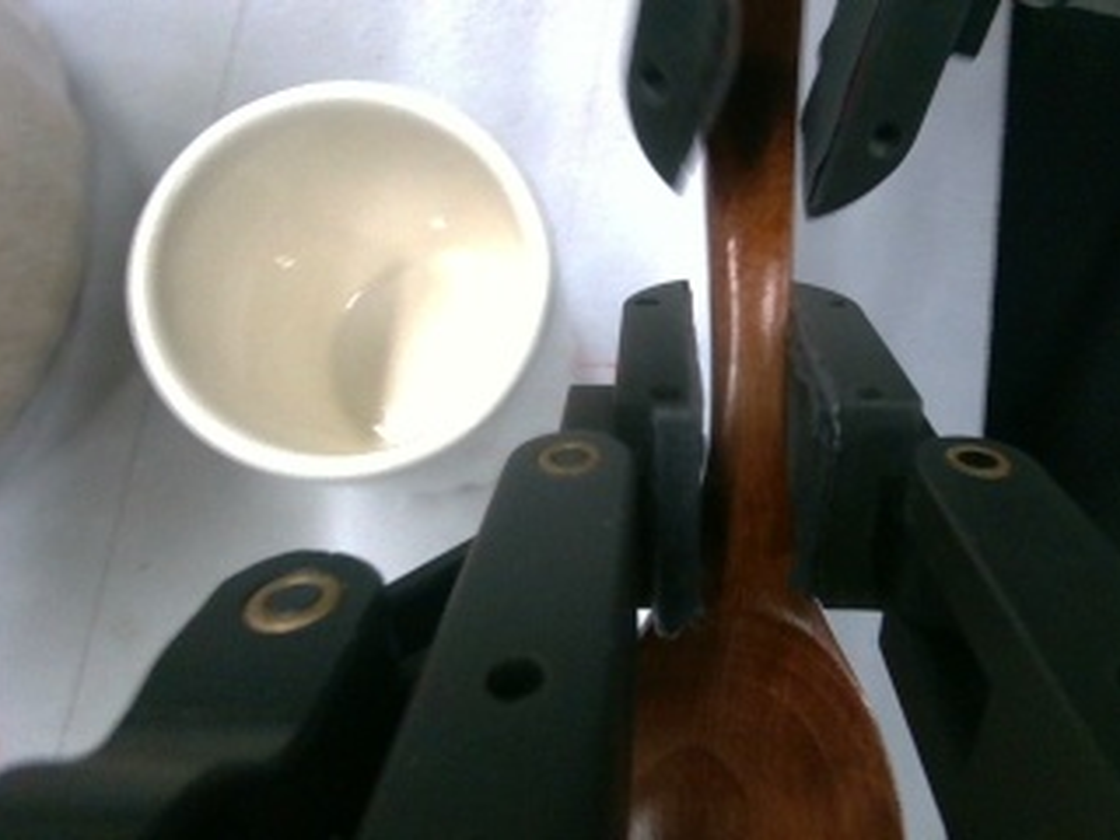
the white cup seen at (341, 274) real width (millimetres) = 62
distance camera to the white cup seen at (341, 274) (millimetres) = 164
